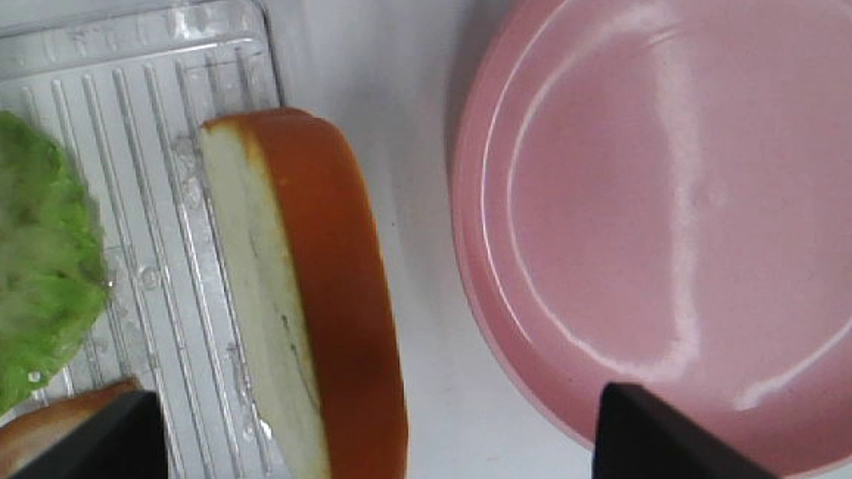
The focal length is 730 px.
Operator: Relative to the claw's center line in the wrist camera, how far up or down is the plate at <653, 165>, in cm?
Robot: Up by 0.4 centimeters
Operator: How far forward along the tool axis does the plate at <653, 165> sit relative to the gripper's fingertips, in cm?
Robot: 16.3 centimeters
Operator: Which way to the plate at <653, 165> from the tool tip, left or right?
Robot: Right
